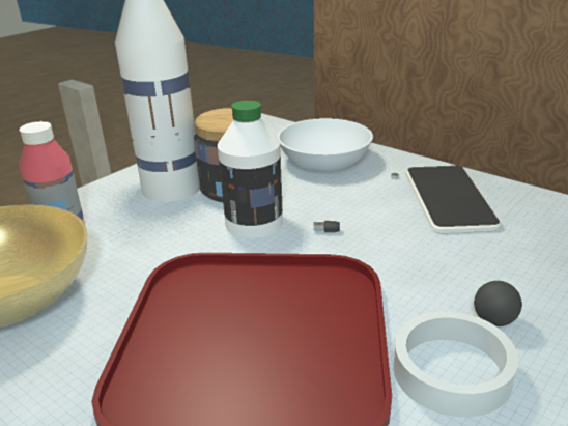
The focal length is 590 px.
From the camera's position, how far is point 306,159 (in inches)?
29.64

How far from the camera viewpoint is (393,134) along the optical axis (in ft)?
3.44

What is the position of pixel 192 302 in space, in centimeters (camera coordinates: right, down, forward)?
(-8.5, 8.3, 54.7)

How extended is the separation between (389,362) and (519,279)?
18.0 cm

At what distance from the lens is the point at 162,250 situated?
2.079 feet

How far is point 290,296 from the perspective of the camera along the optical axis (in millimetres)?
549

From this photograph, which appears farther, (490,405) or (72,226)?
(72,226)

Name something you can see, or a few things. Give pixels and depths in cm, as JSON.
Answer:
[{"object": "bottle", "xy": [250, 173], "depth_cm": 61.2}]

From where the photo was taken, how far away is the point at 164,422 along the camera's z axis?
42.3cm

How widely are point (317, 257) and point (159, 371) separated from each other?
0.20 metres

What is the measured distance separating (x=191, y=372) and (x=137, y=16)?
0.39 m

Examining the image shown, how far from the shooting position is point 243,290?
56.0cm

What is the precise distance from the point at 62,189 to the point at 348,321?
33.6 centimetres

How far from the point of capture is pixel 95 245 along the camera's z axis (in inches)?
25.49

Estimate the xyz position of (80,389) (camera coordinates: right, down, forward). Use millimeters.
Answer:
(-160, 138, 460)

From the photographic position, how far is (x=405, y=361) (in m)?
0.44
